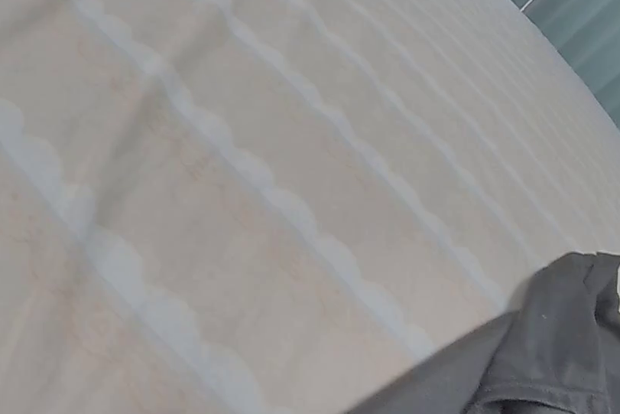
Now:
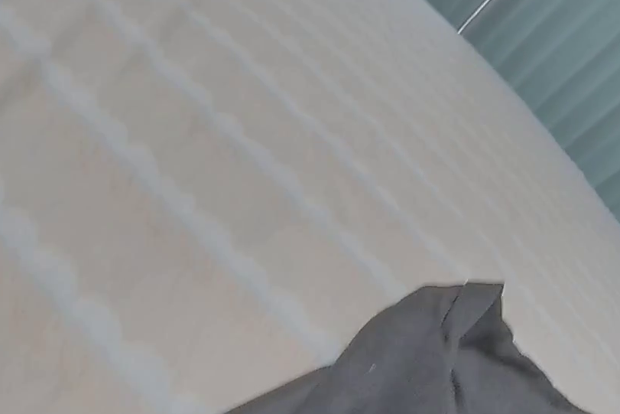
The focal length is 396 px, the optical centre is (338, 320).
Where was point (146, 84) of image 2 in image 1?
[320, 49]
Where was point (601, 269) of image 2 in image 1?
out of view
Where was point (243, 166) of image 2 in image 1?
[413, 135]
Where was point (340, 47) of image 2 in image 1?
[448, 29]
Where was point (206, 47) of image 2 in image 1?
[354, 20]
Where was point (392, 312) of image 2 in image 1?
[550, 272]
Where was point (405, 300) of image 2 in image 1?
[555, 263]
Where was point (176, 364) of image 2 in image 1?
[404, 302]
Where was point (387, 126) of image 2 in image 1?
[500, 108]
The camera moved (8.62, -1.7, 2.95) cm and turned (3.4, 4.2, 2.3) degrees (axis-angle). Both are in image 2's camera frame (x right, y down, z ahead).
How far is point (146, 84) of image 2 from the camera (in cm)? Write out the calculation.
Match in image 1: (320, 49)
Lens distortion: too large to triangulate
Depth: about 21.7 cm
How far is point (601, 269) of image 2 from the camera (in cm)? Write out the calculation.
Match in image 1: out of view, so can't triangulate
Depth: about 62.5 cm
